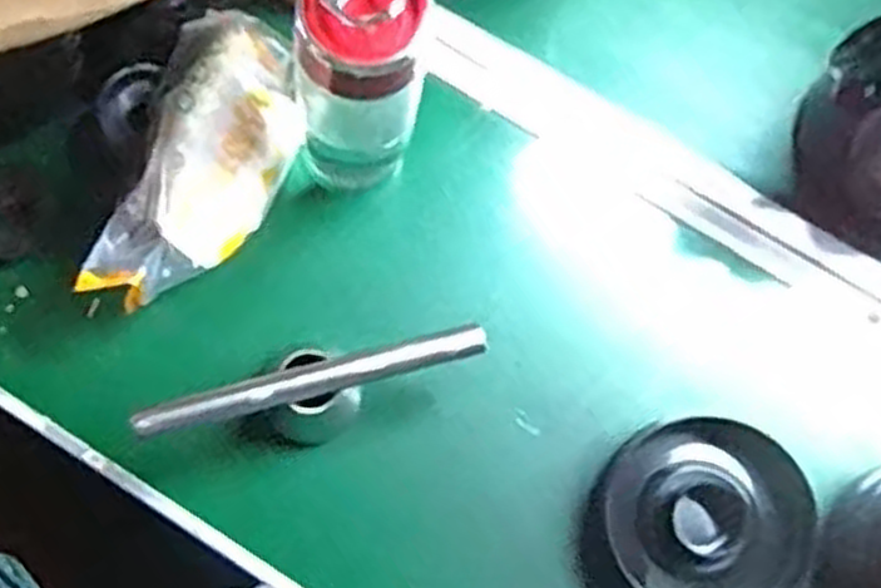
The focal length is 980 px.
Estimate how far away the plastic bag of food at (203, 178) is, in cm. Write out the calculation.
Edge pixels: (258, 17), (131, 312)
Physical span ~ 19.6 cm
Span in pixels = sqrt((258 - 131)**2 + (312 - 17)**2) = 321 px
Distance from the camera = focal length * physical span / span in pixels = 980 * 19.6 / 321 = 59.8 cm
